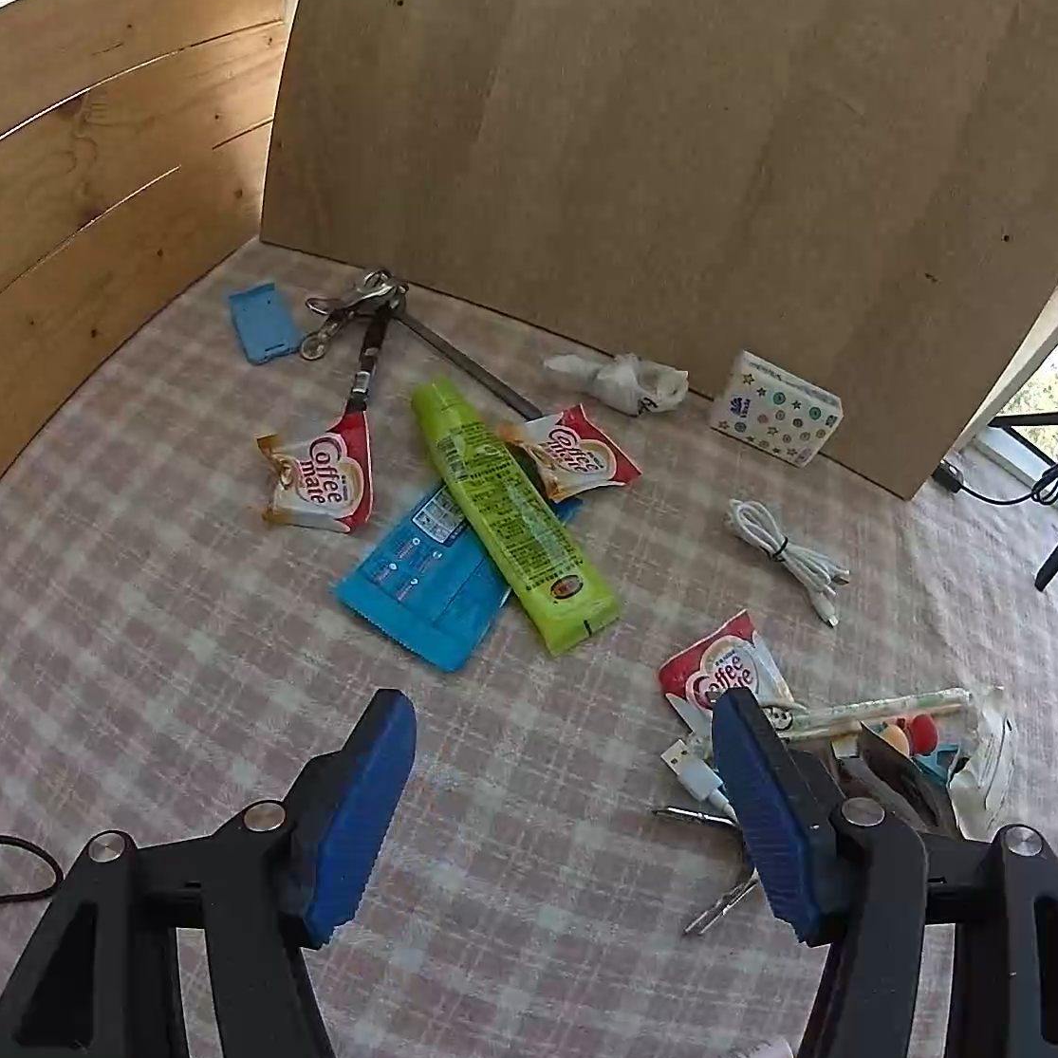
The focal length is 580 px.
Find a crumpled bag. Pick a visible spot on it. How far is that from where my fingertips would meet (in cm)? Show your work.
Where the fingertips would meet: at (565, 696), depth: about 13.1 cm
Crumpled bag: at (624, 380), depth: about 33.1 cm
Ahead = object depth - fingertip depth = 33.1 - 13.1 = 20.0 cm
Right of the fingertips: about 3.4 cm
Down from the fingertips: about -13.0 cm
Total distance = sqrt(ahead^2 + right^2 + down^2) = sqrt(20.0^2 + 3.4^2 + (-13.0)^2) = 24.1 cm
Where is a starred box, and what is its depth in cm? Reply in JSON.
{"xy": [776, 418], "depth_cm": 33.9}
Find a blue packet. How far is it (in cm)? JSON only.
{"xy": [425, 589], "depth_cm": 25.7}
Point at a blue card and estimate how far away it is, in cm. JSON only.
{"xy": [261, 324], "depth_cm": 32.1}
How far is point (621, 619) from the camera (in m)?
0.278
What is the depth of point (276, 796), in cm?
19.7
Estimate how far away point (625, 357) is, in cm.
33.8
